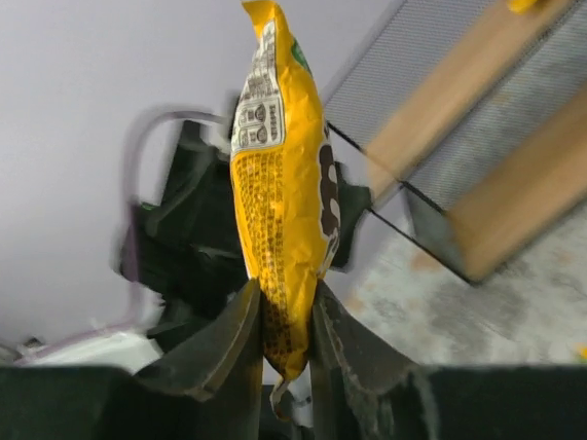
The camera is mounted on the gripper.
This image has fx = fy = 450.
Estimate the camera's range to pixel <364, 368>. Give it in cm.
7.4 cm
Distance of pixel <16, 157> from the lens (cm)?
70.0 cm
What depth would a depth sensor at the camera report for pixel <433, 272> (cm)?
59.9 cm
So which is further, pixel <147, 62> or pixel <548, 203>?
pixel <147, 62>
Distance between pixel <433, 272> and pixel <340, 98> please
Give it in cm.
26.2 cm
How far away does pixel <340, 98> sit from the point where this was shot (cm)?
57.4 cm
